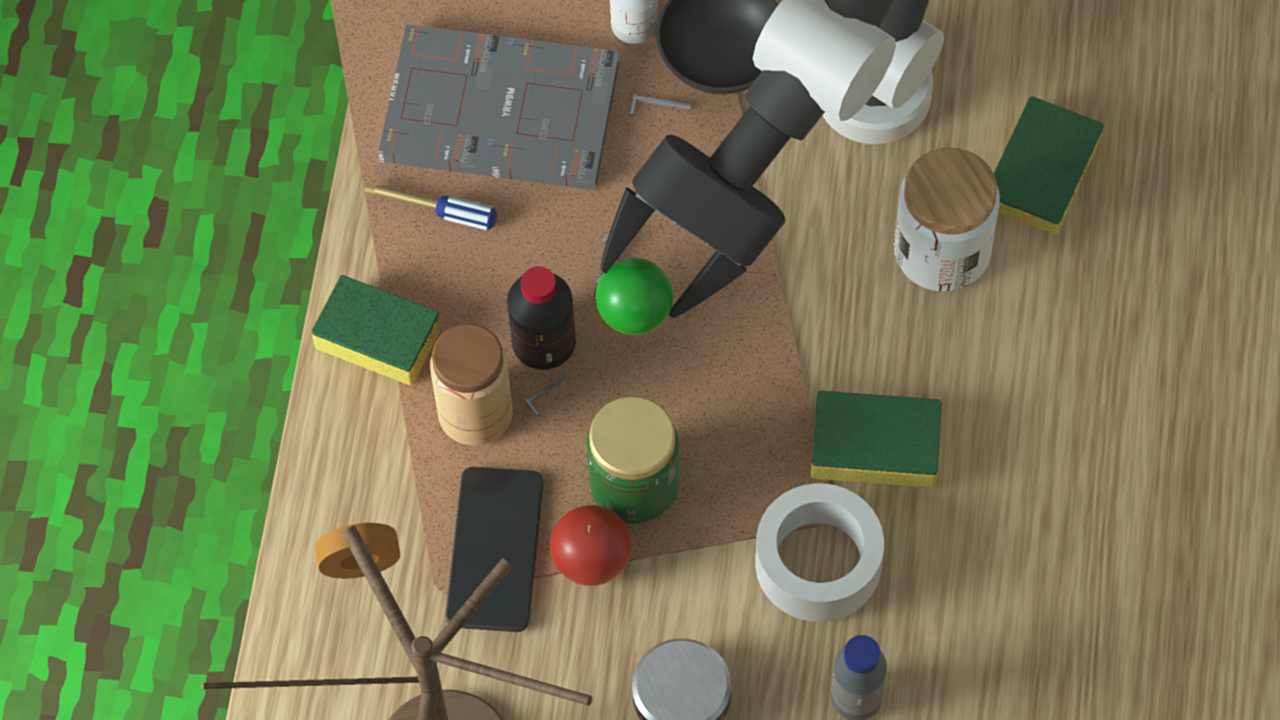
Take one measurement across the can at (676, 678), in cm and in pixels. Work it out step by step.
Real size: about 8.3 cm
Edges: (633, 678), (730, 678)
Size in pixels = 730 - 633 = 97 px
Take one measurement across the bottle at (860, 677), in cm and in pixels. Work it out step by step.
Real size: about 4.4 cm
Edges: (833, 674), (884, 680)
Size in pixels = sqrt((884 - 833)^2 + (680 - 674)^2) = 51 px
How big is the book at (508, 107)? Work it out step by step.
Real size: about 20.5 cm
Edges: (391, 92), (607, 120)
Size in pixels = sqrt((607 - 391)^2 + (120 - 92)^2) = 218 px
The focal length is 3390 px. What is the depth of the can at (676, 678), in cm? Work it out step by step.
Distance = focal length * real size / size in pixels = 3390 * 8.3 / 97 = 290.1 cm
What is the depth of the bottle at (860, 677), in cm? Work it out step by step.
Distance = focal length * real size / size in pixels = 3390 * 4.4 / 51 = 292.5 cm
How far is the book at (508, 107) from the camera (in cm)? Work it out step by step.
Distance = focal length * real size / size in pixels = 3390 * 20.5 / 218 = 318.8 cm
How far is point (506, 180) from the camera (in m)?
3.15
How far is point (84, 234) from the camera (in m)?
4.10
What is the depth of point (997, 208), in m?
3.02
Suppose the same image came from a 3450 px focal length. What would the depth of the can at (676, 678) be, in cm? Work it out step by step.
Distance = focal length * real size / size in pixels = 3450 * 8.3 / 97 = 295.2 cm
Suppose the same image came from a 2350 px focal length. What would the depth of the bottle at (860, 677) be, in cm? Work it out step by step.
Distance = focal length * real size / size in pixels = 2350 * 4.4 / 51 = 202.7 cm
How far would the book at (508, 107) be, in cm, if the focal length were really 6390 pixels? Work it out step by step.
Distance = focal length * real size / size in pixels = 6390 * 20.5 / 218 = 600.9 cm
